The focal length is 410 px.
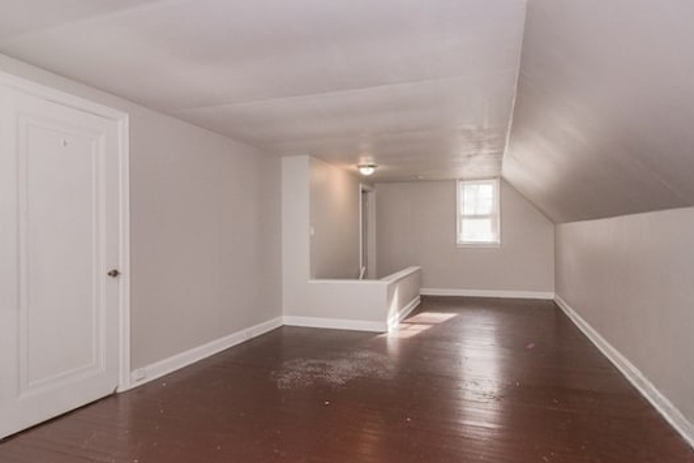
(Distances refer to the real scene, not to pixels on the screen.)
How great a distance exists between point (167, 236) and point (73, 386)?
1.31 m

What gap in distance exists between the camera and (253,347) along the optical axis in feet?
14.2

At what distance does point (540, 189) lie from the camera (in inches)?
209

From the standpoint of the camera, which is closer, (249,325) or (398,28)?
(398,28)

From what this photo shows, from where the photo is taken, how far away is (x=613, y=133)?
231 centimetres

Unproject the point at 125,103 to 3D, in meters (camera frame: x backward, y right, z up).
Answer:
(-3.20, -1.66, 0.96)

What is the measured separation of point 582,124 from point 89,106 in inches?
127

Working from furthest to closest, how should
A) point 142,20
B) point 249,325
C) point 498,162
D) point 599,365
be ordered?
1. point 498,162
2. point 249,325
3. point 599,365
4. point 142,20

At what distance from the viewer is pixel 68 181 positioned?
273cm

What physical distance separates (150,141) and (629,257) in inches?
159

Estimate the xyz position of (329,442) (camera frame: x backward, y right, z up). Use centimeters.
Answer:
(-229, -10, -120)

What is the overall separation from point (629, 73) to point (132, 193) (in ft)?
10.6

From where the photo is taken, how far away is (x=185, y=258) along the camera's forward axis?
376cm

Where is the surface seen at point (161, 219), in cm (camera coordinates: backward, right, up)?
(-351, -155, 9)

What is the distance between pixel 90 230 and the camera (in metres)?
2.90

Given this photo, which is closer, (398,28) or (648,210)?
(398,28)

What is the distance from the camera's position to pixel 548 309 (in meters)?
6.26

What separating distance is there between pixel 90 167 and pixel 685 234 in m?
3.85

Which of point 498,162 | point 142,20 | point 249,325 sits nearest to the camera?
point 142,20

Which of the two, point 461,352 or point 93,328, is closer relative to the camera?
point 93,328

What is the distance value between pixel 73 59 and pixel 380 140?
107 inches

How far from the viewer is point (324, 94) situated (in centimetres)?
297

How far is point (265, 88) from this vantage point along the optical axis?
285 cm
